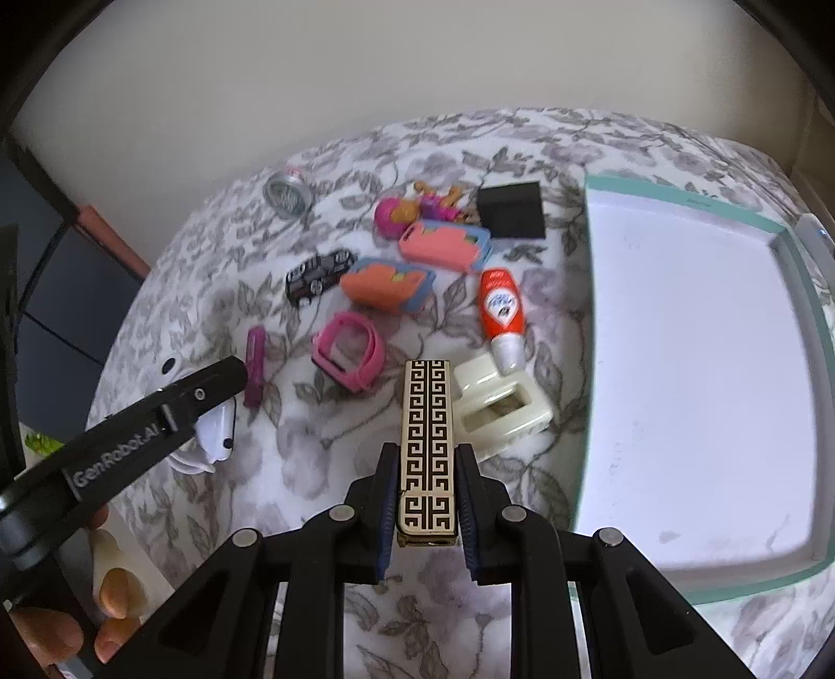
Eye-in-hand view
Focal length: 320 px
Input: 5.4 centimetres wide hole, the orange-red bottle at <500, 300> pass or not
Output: yes
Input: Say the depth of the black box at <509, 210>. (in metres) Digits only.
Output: 0.212
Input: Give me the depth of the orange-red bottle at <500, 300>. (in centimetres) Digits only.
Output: 19.6
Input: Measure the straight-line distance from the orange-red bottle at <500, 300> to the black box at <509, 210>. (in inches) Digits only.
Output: 3.1
